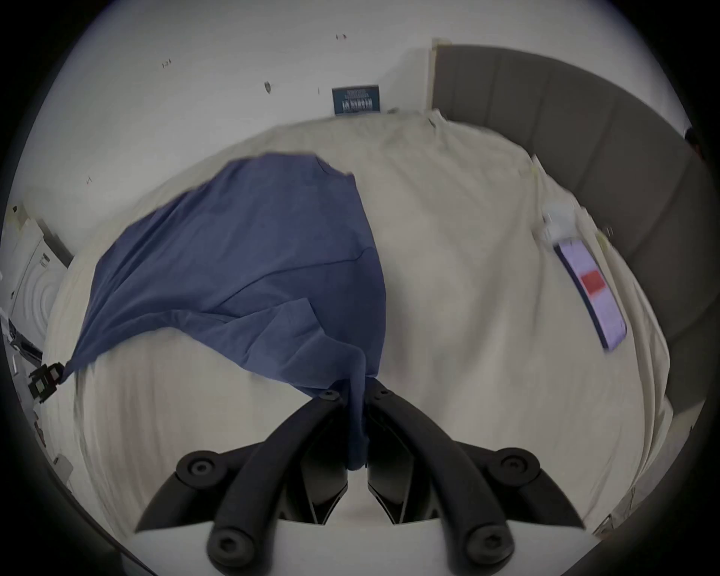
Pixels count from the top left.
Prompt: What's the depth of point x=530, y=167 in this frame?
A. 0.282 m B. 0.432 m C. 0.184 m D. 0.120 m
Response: A. 0.282 m

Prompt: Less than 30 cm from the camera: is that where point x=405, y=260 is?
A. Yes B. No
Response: A. Yes

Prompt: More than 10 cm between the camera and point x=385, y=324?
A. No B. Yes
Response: B. Yes

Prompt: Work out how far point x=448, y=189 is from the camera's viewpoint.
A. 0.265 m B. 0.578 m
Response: A. 0.265 m

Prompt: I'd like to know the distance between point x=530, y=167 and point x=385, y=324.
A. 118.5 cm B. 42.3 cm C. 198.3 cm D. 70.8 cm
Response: B. 42.3 cm

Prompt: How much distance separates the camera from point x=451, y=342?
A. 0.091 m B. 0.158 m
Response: B. 0.158 m

